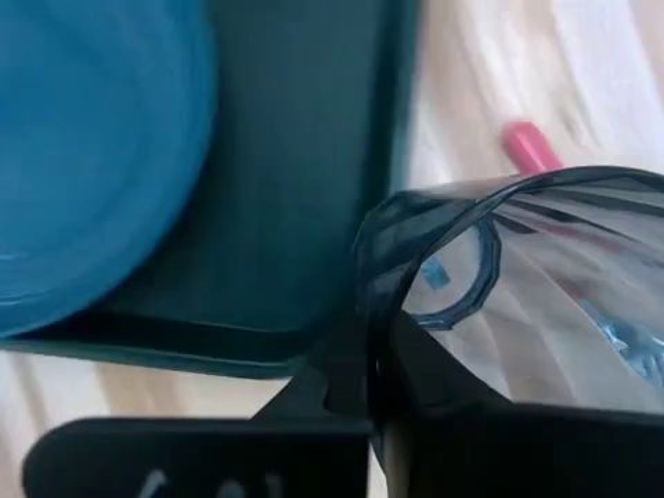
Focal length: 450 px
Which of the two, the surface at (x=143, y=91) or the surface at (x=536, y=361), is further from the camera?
surface at (x=143, y=91)
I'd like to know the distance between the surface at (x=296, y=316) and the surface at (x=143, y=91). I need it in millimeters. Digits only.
151
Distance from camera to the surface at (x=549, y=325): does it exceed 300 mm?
No.
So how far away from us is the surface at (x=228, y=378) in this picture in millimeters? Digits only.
252
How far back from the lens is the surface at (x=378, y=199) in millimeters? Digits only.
252
